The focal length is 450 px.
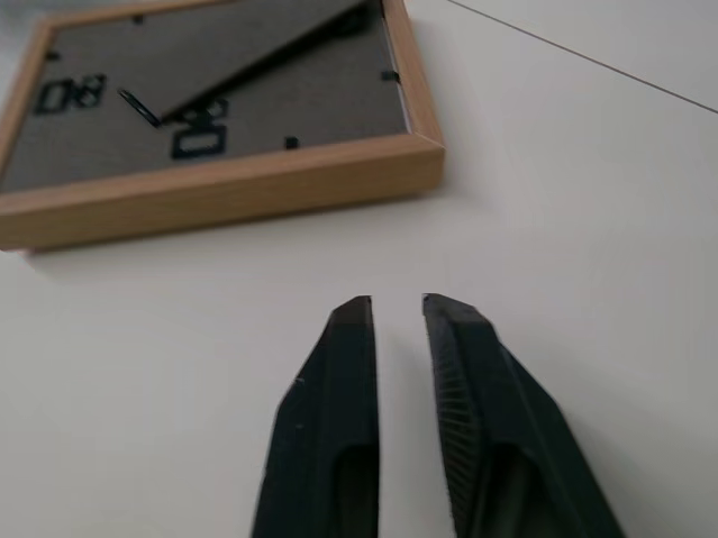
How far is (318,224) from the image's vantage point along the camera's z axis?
166 millimetres

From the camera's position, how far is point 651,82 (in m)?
0.19

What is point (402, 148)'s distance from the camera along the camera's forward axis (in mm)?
147

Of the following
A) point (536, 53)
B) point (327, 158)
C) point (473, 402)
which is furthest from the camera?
point (536, 53)

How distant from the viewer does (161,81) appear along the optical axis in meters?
0.17

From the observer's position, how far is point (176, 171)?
15.0 centimetres

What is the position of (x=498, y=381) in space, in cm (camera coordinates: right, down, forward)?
(2.1, 1.7, 6.5)

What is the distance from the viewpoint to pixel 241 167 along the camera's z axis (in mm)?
147

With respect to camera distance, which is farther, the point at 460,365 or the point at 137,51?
the point at 137,51

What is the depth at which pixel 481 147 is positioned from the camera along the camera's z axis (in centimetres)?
17.8

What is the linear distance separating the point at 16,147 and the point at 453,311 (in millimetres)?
178

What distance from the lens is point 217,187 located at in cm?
14.8

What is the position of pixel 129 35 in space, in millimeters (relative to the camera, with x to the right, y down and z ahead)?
(-103, -105, 195)

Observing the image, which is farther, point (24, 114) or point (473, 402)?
point (24, 114)

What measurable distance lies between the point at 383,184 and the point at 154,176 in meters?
0.08

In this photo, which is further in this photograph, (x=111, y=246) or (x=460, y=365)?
(x=111, y=246)

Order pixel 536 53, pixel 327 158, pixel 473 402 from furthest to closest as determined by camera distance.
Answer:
pixel 536 53
pixel 327 158
pixel 473 402

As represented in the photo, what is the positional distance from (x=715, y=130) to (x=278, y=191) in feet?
0.56

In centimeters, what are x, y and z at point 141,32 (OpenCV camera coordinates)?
(-9.8, -10.6, 19.5)

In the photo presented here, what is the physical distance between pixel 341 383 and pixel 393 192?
10.5 cm

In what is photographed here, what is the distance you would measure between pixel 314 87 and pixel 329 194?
4.5 cm

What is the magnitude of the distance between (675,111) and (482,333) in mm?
168

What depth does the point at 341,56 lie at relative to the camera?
175mm
